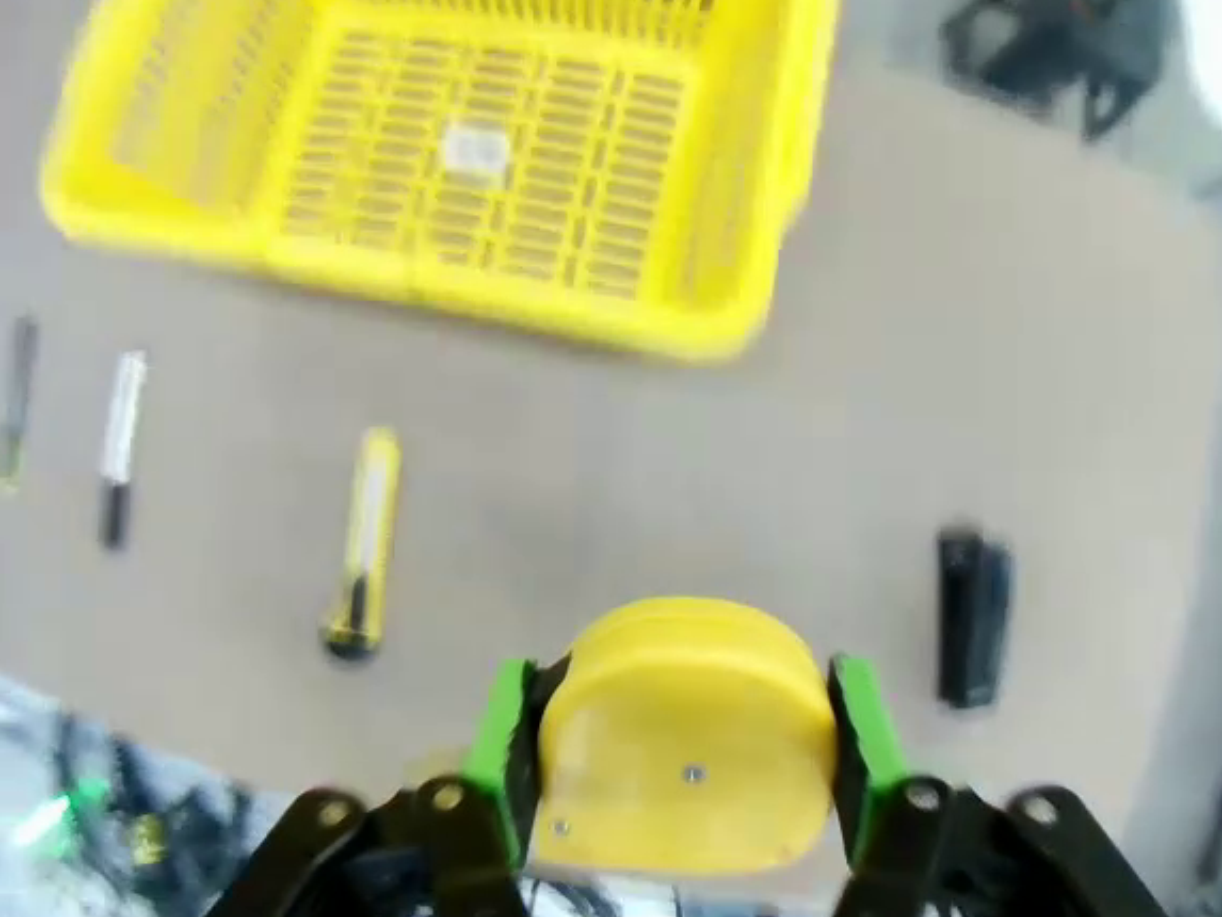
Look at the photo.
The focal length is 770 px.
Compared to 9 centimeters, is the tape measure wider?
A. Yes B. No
B

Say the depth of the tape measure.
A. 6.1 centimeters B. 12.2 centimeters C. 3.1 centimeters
B

